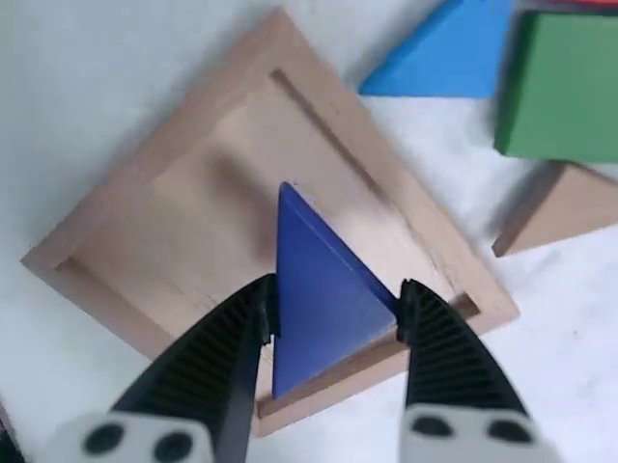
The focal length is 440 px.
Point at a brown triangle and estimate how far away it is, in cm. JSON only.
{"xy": [560, 213], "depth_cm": 13.3}
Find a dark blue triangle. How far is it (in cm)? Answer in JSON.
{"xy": [311, 271], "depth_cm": 11.7}
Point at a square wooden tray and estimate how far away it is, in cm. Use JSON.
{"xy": [184, 213], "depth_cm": 14.8}
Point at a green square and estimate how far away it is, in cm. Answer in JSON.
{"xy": [565, 87], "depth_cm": 11.4}
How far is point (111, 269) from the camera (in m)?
0.160
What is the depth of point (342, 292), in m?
0.118
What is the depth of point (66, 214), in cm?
15.4
